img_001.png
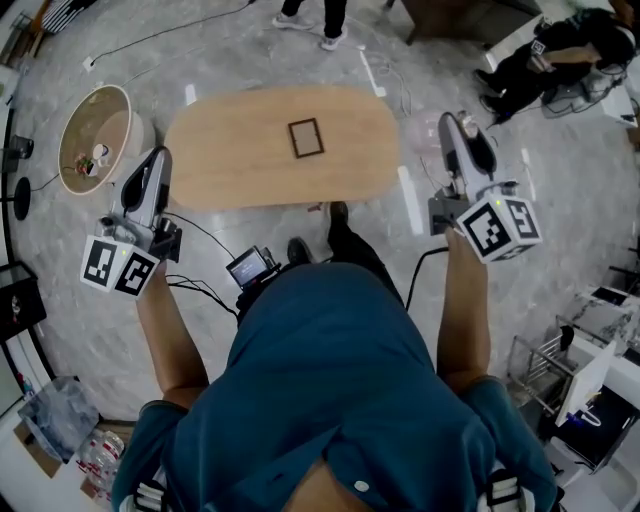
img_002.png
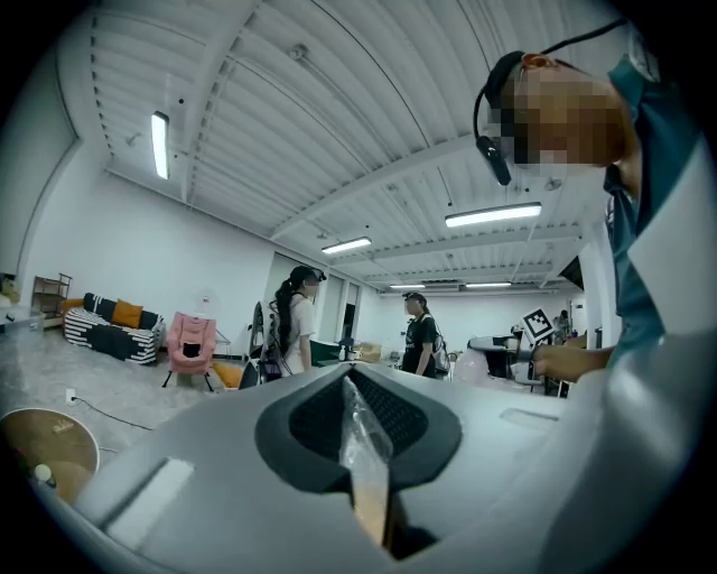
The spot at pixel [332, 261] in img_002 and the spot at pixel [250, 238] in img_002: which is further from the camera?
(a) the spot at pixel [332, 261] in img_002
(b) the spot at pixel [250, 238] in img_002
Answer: a
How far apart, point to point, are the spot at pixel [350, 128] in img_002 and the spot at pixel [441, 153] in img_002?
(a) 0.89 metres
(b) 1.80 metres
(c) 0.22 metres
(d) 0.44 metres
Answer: a
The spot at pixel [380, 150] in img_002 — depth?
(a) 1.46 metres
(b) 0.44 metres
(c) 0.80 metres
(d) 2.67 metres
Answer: a
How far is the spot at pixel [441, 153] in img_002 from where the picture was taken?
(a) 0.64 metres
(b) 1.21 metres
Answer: b
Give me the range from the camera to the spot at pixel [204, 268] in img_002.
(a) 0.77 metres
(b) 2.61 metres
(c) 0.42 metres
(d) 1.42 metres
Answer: b
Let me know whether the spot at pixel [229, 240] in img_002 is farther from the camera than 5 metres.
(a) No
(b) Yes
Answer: a
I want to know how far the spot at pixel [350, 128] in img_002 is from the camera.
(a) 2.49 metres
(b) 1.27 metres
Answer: b
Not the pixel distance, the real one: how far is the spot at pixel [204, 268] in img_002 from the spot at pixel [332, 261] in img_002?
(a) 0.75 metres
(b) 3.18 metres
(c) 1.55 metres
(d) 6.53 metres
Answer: b
